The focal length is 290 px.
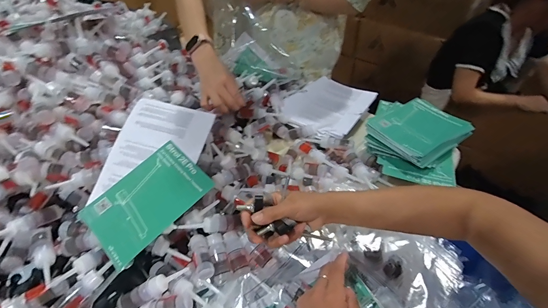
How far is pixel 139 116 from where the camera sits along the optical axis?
510 mm

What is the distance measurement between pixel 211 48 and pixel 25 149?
1.246 feet

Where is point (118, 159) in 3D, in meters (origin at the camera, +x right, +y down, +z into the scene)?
(-0.257, 0.010, 0.478)

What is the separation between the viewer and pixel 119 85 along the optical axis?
1.852 feet

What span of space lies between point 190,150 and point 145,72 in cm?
25.1

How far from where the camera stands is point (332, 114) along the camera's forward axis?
28.48 inches

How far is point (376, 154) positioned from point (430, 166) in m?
0.101

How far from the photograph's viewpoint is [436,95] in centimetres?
137.7

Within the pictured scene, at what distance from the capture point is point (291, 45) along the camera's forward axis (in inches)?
31.24

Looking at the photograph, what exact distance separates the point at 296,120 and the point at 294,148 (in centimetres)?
9.5

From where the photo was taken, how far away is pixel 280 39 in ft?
2.577

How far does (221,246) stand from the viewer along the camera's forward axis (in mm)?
459

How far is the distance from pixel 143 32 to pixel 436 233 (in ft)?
2.776

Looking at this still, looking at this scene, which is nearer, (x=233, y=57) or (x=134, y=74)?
(x=134, y=74)

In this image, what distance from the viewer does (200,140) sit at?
50.0 cm

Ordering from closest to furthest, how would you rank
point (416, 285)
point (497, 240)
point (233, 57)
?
point (497, 240) < point (416, 285) < point (233, 57)

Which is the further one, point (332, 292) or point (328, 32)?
point (328, 32)

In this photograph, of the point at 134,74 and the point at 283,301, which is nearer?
the point at 283,301

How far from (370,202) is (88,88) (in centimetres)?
54.9

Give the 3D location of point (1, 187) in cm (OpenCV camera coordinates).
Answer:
(-44.5, 5.4, 47.1)

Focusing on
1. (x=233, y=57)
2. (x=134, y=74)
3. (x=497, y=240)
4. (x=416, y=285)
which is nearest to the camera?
(x=497, y=240)

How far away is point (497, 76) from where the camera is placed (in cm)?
120.7

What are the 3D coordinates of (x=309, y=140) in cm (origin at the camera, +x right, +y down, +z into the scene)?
(8.0, -3.1, 66.0)
